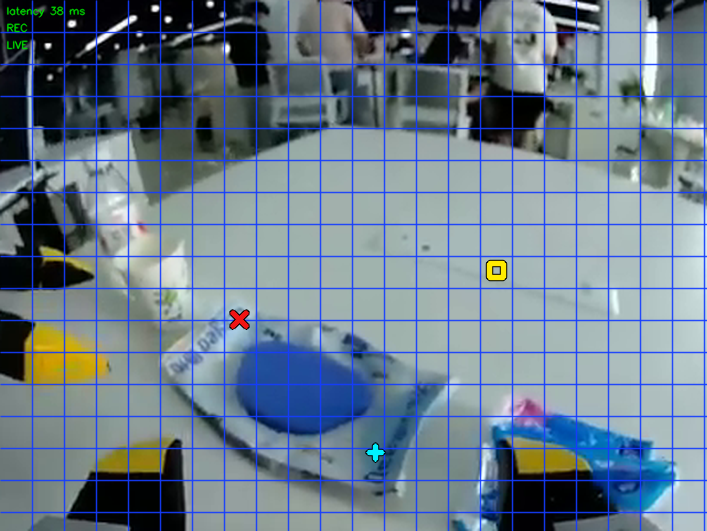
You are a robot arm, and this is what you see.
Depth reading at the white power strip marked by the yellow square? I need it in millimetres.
Close to 391mm.
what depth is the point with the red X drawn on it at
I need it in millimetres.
Depth: 318mm.
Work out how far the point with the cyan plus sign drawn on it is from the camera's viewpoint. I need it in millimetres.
The depth is 206mm.
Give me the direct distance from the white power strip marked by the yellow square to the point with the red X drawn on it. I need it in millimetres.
That's roughly 277mm.
